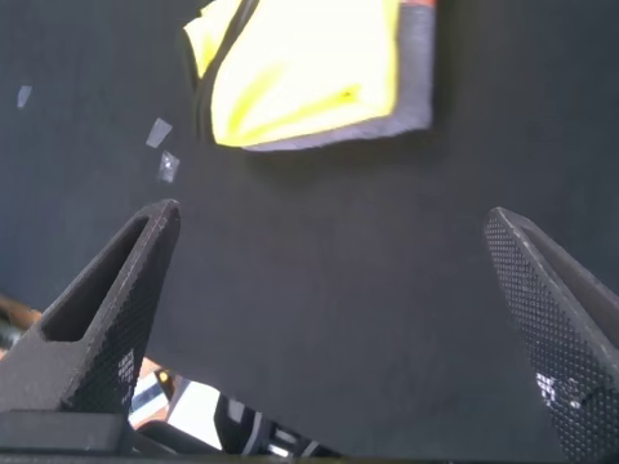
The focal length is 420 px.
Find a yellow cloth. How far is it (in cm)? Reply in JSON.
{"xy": [306, 77], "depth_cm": 27.8}
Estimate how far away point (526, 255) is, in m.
0.098
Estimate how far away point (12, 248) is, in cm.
48.1
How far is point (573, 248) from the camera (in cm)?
28.8
